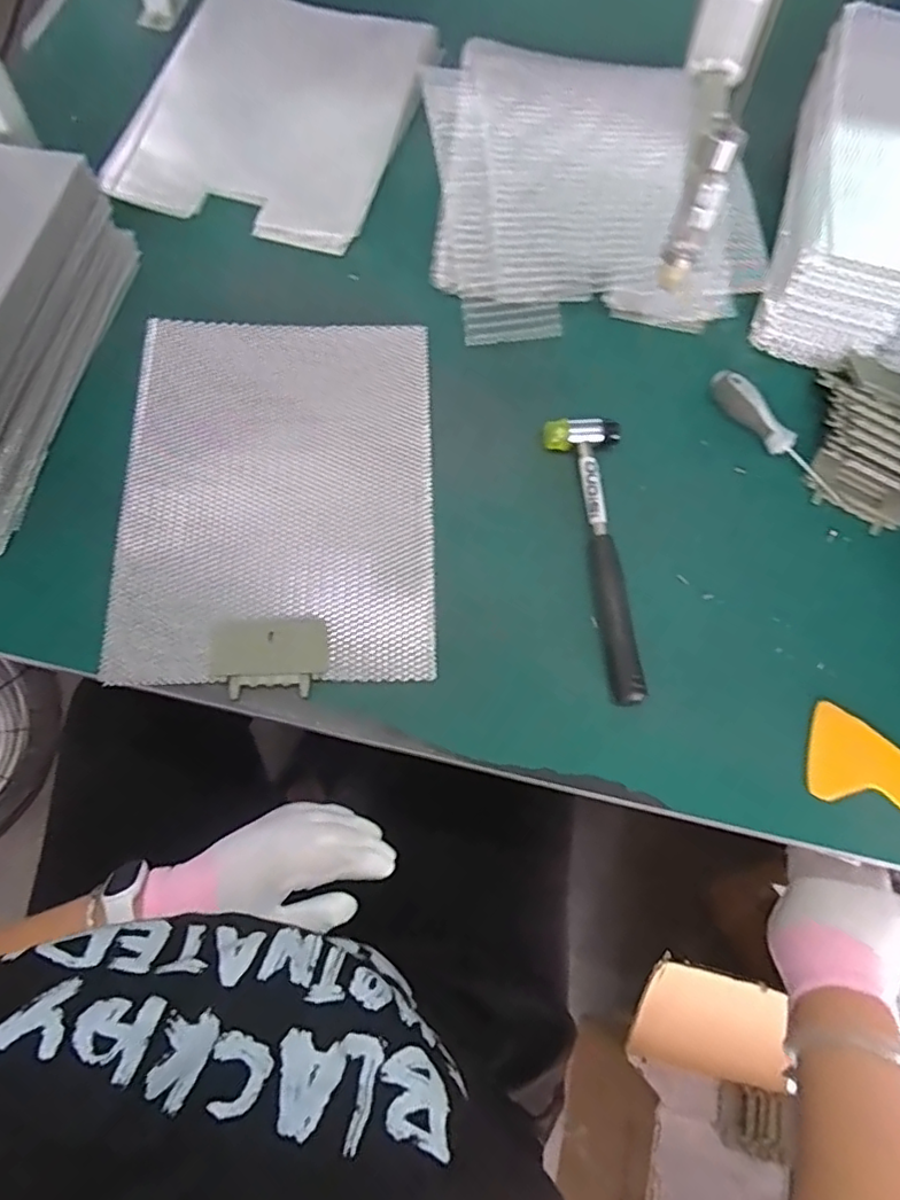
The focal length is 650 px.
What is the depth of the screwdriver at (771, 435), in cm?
55.7
